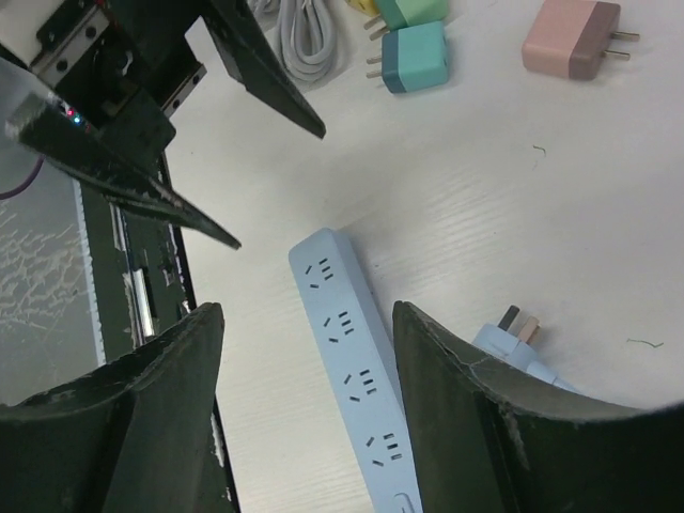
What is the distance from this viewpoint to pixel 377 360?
0.306 meters

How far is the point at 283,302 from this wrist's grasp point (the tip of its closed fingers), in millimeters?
233

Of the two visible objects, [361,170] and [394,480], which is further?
[361,170]

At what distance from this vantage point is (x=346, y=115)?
0.387 meters

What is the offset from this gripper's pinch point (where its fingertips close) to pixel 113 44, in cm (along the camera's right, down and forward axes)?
(-10.2, -12.3, 7.2)

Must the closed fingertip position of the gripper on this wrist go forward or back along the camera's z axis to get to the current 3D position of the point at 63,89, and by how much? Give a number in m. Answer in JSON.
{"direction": "forward", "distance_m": 0.056}

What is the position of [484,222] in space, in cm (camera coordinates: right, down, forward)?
(9.8, -2.3, 32.5)

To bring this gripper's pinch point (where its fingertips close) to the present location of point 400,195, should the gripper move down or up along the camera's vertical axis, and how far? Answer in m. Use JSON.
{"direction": "up", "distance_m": 0.064}

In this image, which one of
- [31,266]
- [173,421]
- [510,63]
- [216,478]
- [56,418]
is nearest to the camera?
[56,418]

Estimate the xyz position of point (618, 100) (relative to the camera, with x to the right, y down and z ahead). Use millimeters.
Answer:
(176, -99, 306)

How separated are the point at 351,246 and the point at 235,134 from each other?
17.3 centimetres

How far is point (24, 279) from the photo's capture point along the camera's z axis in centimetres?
52.5

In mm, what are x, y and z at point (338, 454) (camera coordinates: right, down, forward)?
(-3, 145, 337)

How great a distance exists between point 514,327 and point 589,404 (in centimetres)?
24.5

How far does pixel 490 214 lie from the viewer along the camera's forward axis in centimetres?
32.5

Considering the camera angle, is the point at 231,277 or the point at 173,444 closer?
the point at 173,444

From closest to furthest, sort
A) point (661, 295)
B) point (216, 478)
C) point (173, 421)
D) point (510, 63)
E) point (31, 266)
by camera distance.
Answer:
1. point (173, 421)
2. point (661, 295)
3. point (510, 63)
4. point (216, 478)
5. point (31, 266)

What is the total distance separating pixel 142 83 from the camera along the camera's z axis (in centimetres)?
25.0

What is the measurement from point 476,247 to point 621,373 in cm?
11.2

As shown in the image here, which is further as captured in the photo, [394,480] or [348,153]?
[348,153]

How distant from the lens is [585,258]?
0.297m

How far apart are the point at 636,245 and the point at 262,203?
0.907ft

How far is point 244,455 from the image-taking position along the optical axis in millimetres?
367

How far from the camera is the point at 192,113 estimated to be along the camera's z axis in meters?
0.462

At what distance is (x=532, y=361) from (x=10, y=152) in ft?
2.208

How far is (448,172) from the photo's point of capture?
34.2 cm

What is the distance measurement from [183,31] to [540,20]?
22.8 cm
